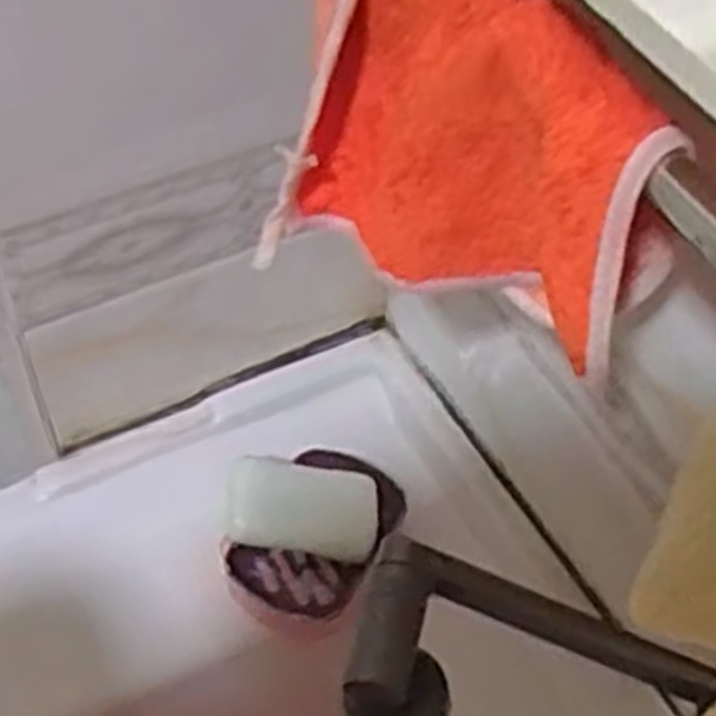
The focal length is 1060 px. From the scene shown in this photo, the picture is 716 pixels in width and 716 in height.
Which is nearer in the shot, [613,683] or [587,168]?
[587,168]

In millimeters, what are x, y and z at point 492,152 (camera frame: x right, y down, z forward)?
(54, -81, 438)

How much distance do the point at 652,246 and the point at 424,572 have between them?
17.4 cm

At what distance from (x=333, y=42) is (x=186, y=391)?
0.34m

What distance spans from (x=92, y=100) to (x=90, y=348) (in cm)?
15.2

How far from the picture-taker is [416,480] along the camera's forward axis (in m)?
0.75

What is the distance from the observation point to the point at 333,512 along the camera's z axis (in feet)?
2.35

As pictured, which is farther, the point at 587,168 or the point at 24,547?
the point at 24,547

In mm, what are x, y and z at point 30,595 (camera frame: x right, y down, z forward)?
(-220, 160, 699)

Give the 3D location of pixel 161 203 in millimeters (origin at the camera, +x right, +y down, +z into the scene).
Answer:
(-116, -90, 641)

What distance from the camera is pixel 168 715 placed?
0.68 metres

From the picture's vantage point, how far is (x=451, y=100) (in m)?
0.43

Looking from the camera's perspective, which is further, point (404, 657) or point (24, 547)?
point (24, 547)

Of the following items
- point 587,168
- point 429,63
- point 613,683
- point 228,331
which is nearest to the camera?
point 587,168

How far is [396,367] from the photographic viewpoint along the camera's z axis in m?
0.80

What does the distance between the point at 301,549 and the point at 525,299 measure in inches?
11.30

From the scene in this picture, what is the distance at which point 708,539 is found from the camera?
36.6 centimetres

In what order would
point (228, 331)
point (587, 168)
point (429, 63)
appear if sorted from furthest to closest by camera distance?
point (228, 331), point (429, 63), point (587, 168)

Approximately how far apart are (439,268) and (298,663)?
31.6 centimetres

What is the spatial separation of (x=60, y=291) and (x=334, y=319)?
0.746 feet

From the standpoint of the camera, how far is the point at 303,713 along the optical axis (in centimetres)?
66.9

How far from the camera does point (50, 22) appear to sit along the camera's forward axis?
59.6 cm

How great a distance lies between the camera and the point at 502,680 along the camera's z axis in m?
0.67
